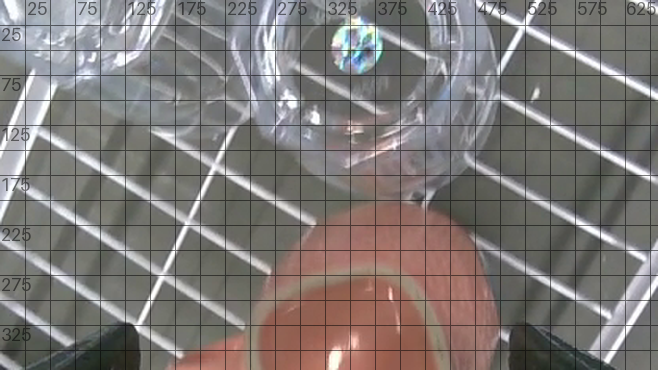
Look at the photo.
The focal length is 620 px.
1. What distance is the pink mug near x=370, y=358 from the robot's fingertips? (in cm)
1.3 cm
